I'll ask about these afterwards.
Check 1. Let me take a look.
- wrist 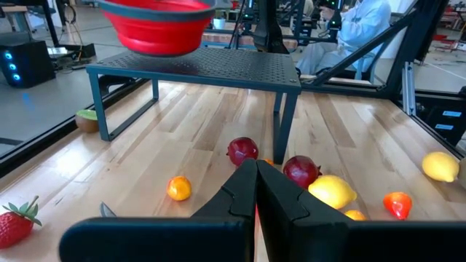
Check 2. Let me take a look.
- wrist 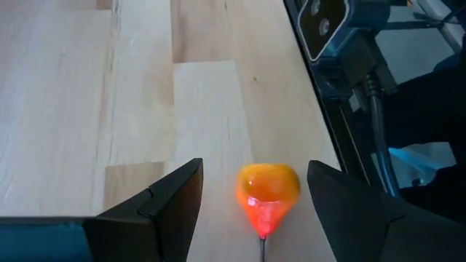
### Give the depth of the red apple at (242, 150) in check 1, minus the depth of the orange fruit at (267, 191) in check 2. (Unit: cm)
26.0

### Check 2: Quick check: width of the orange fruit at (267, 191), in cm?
2.8

